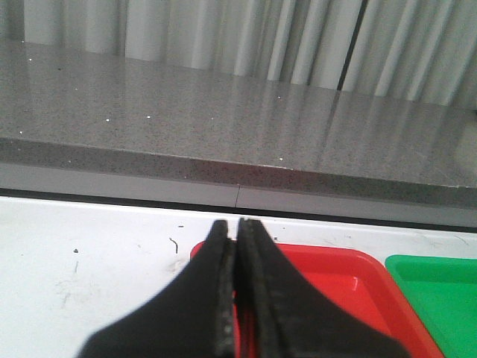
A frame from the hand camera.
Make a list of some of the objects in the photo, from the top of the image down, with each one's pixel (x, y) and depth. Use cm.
1. red plastic tray: [355, 280], 50.5 cm
2. green plastic tray: [443, 291], 51.5 cm

